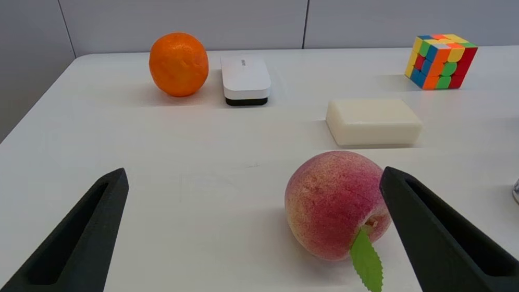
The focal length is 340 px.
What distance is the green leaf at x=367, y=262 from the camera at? 196 mm or so.
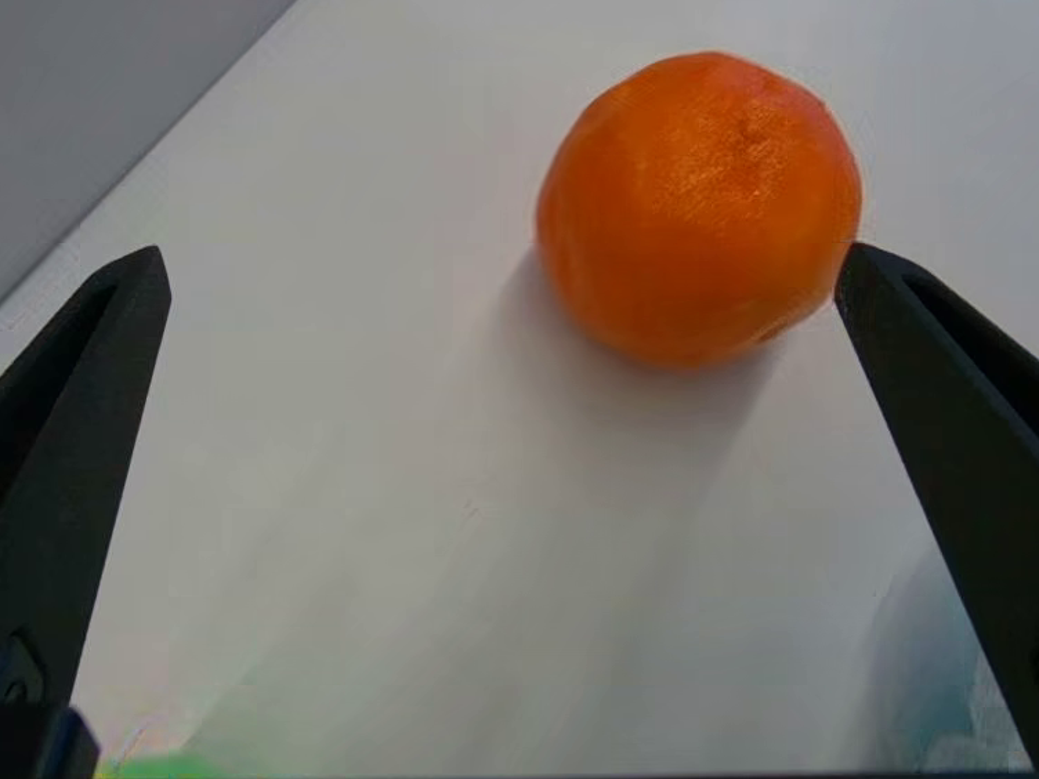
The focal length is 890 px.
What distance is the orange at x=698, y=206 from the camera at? 191 mm or so.
